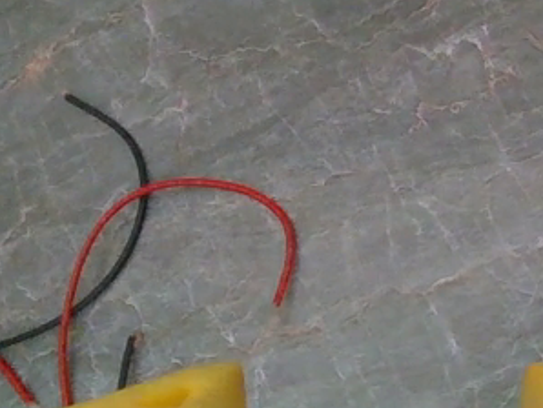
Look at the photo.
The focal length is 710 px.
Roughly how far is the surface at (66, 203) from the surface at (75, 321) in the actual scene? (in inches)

They're about 2.1 in apart.

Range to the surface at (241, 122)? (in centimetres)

It's roughly 31.6 cm from the lens.

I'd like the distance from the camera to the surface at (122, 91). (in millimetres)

About 341 mm.

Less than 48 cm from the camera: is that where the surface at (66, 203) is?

yes

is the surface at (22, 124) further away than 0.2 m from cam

yes

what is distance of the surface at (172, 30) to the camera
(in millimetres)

The camera is 338 mm from the surface at (172, 30).

